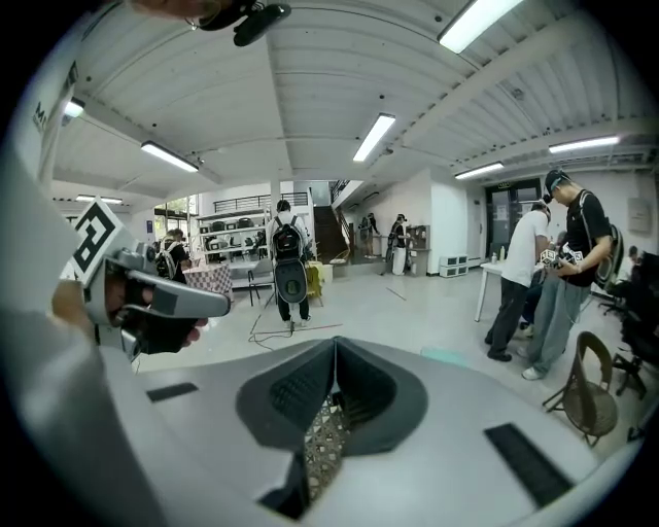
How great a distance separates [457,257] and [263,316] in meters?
4.494

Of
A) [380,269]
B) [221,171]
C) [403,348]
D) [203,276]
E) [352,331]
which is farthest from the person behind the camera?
[380,269]

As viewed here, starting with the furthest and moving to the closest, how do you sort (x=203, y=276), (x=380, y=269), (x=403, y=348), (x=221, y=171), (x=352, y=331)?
1. (x=380, y=269)
2. (x=221, y=171)
3. (x=203, y=276)
4. (x=352, y=331)
5. (x=403, y=348)

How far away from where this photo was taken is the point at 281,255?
1.650 m

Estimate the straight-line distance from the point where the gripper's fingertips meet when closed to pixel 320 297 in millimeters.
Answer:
2863

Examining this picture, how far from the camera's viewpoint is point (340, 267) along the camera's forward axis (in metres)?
4.155

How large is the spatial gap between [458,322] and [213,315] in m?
2.437

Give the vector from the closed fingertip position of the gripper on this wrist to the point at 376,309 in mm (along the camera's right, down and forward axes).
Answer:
(661, 698, 2223)

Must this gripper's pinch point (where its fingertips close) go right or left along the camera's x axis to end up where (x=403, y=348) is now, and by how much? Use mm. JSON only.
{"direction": "right", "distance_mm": 723}

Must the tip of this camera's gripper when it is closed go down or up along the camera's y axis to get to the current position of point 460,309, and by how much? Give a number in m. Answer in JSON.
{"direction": "down", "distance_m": 0.683}

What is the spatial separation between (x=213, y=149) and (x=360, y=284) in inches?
154.97

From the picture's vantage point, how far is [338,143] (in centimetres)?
258.4

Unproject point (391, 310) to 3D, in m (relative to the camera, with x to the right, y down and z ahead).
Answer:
(0.879, 0.752, 2.247)

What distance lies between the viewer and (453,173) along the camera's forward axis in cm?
326.0

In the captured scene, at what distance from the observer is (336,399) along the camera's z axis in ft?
1.239

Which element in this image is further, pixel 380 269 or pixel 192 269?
pixel 380 269

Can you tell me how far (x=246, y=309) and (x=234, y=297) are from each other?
0.781 metres

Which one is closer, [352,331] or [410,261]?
[352,331]

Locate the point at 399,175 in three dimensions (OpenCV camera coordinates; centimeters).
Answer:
(186.7, -249.6, 398.3)

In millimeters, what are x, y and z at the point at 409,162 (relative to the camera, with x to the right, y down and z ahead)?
(1795, -2391, 3151)

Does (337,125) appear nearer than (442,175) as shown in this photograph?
Yes

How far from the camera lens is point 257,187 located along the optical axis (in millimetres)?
7474

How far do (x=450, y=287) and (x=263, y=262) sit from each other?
12.662 feet

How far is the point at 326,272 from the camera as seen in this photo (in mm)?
3797

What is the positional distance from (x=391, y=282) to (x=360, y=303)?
1249mm

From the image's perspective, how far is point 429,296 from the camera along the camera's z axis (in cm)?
253.3

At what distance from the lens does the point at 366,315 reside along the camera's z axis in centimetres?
217.1
